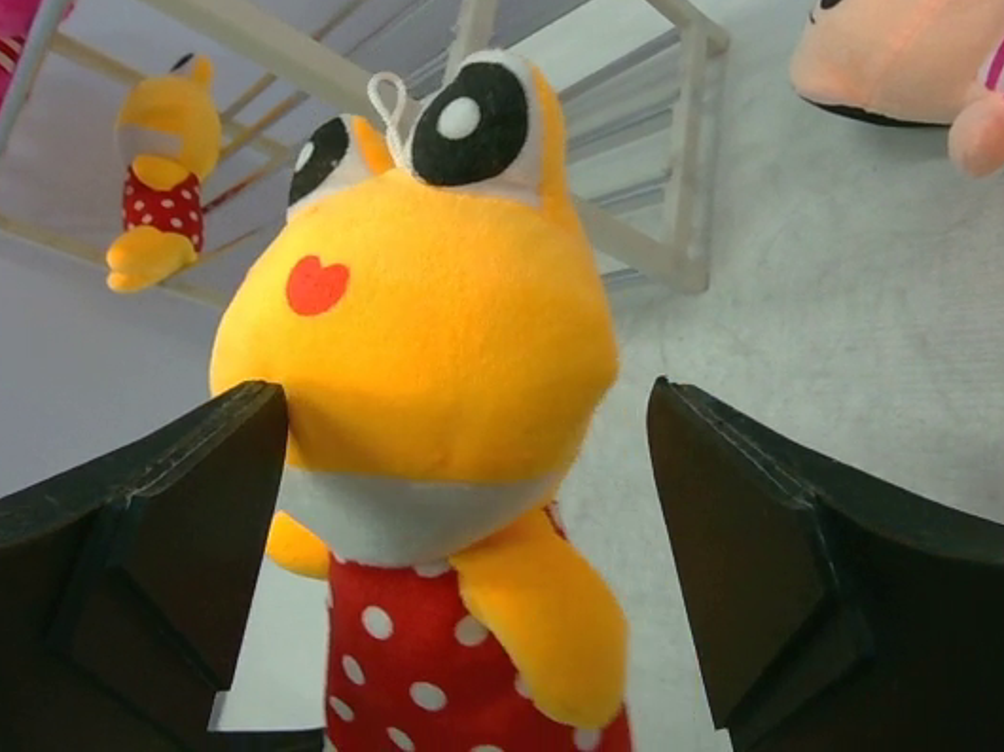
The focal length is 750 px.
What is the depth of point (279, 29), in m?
0.289
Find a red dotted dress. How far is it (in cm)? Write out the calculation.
Pixel: (165, 211)
Edge pixels: (124, 204), (199, 213)
Size in the image = sqrt((199 - 124)^2 + (213 - 204)^2) = 76 px
Real size ≈ 6.0 cm
Distance from the camera = focal length * real size / size in the image = 750 * 6.0 / 76 = 59.2 cm
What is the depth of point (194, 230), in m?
0.609
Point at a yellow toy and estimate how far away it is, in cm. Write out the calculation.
Pixel: (171, 127)
Edge pixels: (157, 282), (173, 70)
Size in the image = sqrt((173 - 157)^2 + (282 - 70)^2) = 213 px
Real size ≈ 18.1 cm
Distance from the camera = focal length * real size / size in the image = 750 * 18.1 / 213 = 63.7 cm
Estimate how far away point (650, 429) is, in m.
0.146
